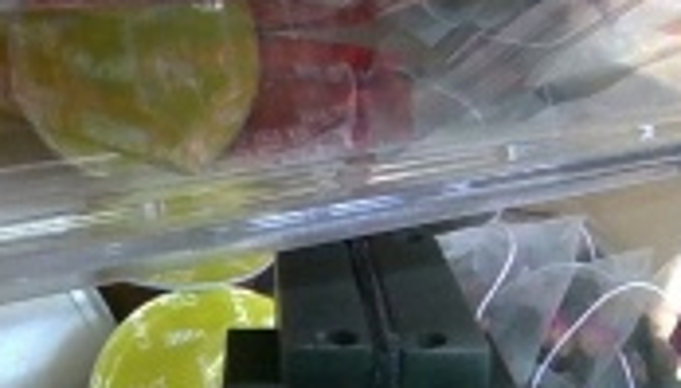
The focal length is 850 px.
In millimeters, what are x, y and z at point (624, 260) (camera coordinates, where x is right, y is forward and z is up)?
(79, 242, -19)

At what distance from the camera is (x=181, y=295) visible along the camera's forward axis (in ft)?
0.574

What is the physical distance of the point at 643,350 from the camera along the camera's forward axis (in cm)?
24.1

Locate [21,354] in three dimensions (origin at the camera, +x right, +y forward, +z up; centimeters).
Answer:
(-6.7, 17.2, -3.3)

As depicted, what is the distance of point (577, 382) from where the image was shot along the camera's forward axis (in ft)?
0.784

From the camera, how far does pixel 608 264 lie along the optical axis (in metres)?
0.240

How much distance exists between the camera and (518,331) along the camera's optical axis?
230 mm

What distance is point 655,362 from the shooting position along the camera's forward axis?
241 millimetres

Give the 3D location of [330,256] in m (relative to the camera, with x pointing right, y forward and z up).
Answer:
(-0.001, 0.110, -0.008)

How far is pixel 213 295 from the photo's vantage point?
6.97 inches

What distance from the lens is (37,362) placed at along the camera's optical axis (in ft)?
0.570

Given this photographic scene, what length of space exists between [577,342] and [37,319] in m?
0.145

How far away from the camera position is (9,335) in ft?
0.558
